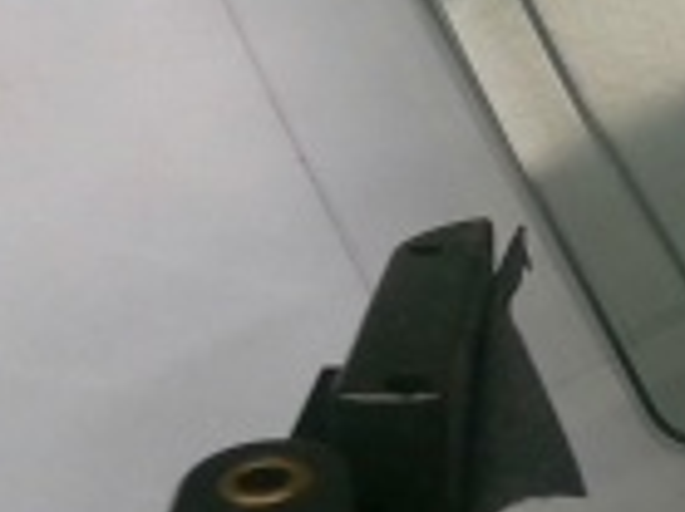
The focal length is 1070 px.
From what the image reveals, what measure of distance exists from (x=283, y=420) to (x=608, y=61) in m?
0.077

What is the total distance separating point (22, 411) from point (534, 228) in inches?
3.18

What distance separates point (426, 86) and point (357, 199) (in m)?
0.023

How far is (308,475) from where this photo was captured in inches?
2.91

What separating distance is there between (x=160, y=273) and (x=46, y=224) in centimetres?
2.1

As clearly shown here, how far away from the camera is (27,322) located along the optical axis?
175 millimetres

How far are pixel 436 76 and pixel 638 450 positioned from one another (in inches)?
2.75

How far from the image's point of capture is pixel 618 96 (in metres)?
0.168

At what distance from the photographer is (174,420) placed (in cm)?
16.3

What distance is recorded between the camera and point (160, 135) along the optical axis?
7.23 inches

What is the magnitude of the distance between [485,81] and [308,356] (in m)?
0.053

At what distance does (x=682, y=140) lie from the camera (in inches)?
6.39

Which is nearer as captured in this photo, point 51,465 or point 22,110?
point 51,465

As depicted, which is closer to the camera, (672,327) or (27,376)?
(672,327)

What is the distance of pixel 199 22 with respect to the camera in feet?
0.627

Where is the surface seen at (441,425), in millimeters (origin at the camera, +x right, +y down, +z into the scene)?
(7, 12, 76)

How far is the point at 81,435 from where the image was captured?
6.53 inches

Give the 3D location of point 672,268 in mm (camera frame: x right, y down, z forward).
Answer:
(49, 2, 154)

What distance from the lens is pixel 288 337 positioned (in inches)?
6.49

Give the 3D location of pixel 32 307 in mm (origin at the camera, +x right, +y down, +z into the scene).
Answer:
(-46, 8, 176)

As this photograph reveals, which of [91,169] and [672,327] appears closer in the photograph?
[672,327]
